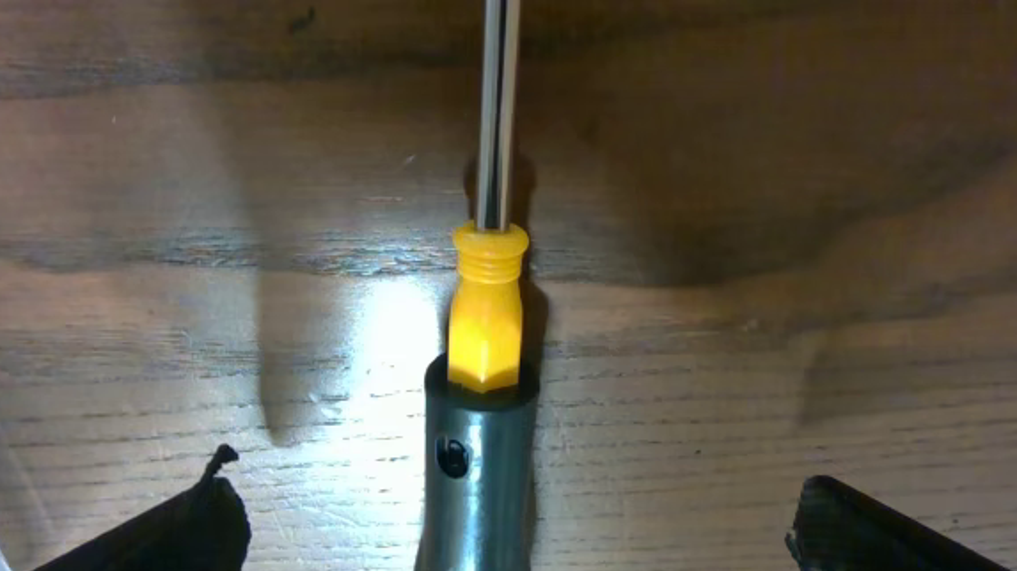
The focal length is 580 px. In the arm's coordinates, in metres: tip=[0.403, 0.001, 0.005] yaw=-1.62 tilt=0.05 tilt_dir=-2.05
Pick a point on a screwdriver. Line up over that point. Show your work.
Screwdriver: at (481, 479)
Going straight down, the gripper lands at: (513, 527)
Error right in the image ≈ -0.005 m
Error up in the image ≈ 0.011 m
Image right, in the arm's axes = (cos(yaw), sin(yaw)) = (cos(-1.62), sin(-1.62)) = (-0.049, -0.999)
Image up, in the arm's axes = (-sin(yaw), cos(yaw)) = (0.999, -0.049)
Move = error right · image right + error up · image up = -0.005 · (-0.049, -0.999) + 0.011 · (0.999, -0.049) = (0.011, 0.004) m
Goal = tip + move = (0.403, 0.001) + (0.011, 0.004) = (0.414, 0.005) m
Distance to move = √(0.011² + 0.004²) = 0.012 m
Lined up to begin with (within 0.02 m)? 0.012 < 0.02, so yes
